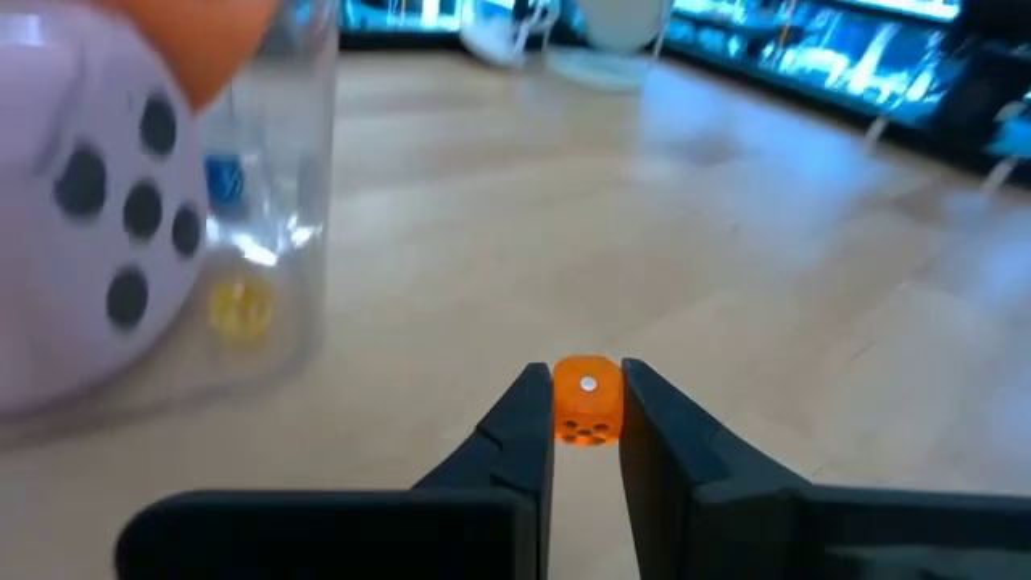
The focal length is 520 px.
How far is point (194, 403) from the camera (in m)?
0.138
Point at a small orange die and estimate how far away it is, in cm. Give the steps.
Position in the image: (587, 403)
Edge pixels: (587, 355), (587, 445)
Span in pixels = 445 - 355 = 90 px
Physical span ≈ 1.8 cm
Distance from the camera = focal length · physical span / span in pixels = 520 · 1.8 / 90 = 10.4 cm
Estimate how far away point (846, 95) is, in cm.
62.5
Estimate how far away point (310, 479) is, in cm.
12.9
